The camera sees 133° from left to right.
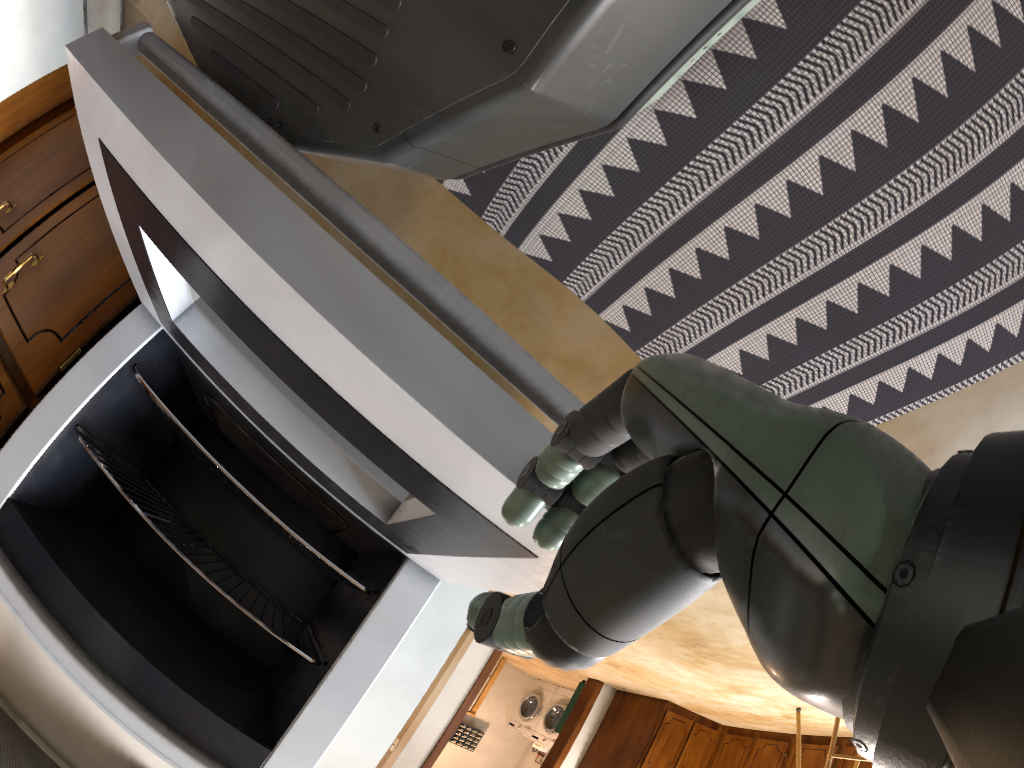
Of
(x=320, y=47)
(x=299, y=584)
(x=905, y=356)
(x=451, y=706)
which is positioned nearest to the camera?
(x=320, y=47)

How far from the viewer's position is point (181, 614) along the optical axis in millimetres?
741

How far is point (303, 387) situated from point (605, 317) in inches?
16.75

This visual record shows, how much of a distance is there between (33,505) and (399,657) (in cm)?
108.1

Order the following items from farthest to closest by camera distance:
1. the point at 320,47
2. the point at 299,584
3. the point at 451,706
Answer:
the point at 451,706 → the point at 299,584 → the point at 320,47

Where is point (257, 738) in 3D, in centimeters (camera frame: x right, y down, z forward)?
(-41.2, 57.4, 46.2)

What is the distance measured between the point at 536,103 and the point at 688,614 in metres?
1.474

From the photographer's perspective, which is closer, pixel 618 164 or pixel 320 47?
pixel 320 47

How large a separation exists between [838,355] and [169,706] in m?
1.088

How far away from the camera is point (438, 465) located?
298 millimetres

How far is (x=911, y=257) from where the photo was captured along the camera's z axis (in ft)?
1.057

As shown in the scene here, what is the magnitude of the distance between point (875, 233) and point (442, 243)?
0.600m

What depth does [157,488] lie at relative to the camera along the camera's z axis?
0.901 metres

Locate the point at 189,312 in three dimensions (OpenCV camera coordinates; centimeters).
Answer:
(-48.0, -10.6, 52.6)

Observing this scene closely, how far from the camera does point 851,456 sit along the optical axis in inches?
2.25

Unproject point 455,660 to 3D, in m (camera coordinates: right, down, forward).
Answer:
(-0.404, 1.978, 2.701)

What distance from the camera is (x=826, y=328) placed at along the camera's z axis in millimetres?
439

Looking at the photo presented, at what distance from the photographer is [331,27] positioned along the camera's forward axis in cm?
20.7

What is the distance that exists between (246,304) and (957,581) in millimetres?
371

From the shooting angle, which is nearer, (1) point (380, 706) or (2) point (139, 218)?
(2) point (139, 218)

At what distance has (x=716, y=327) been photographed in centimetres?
52.7

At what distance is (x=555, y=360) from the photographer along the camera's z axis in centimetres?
72.9

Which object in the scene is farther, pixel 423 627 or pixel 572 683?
pixel 572 683
